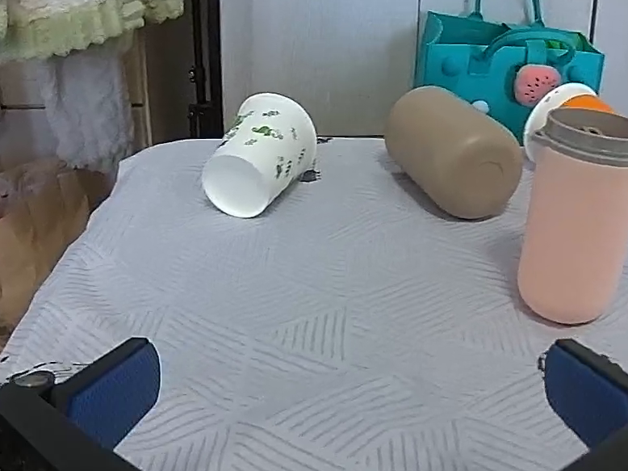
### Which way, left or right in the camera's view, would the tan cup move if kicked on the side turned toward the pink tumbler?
left

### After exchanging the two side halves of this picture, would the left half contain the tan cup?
yes

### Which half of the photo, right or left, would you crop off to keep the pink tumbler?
left

